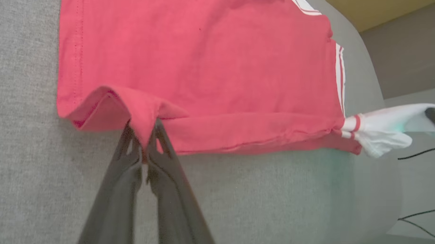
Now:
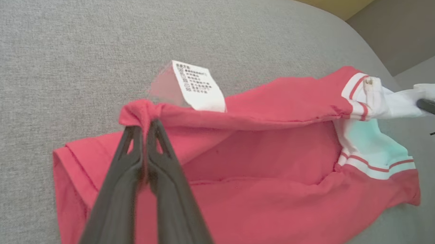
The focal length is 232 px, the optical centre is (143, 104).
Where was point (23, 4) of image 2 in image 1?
out of view
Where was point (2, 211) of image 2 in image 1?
[22, 69]
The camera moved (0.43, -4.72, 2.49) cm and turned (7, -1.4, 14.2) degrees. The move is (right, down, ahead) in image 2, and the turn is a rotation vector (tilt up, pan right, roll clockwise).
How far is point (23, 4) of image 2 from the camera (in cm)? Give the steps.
In image 1: out of view, so can't triangulate
Depth ≈ 20.5 cm
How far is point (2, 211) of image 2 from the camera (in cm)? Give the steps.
In image 1: (22, 69)
Lens distortion: small
Without the rotation = (22, 69) rotated by (-7, 1.4, -14.2) degrees = (28, 127)
Disparity in y = 127 - 211 = -84 px
Pixels from centre = 127 - 104 = 23 px
Depth = (focal length · move down - pixels from centre · move ahead) / disparity = (232 · (-4.72) - 23 · 2.49) / (-84) = (-1095.04 - 57.27) / (-84) = -1152.31 / (-84) = 13.7 cm
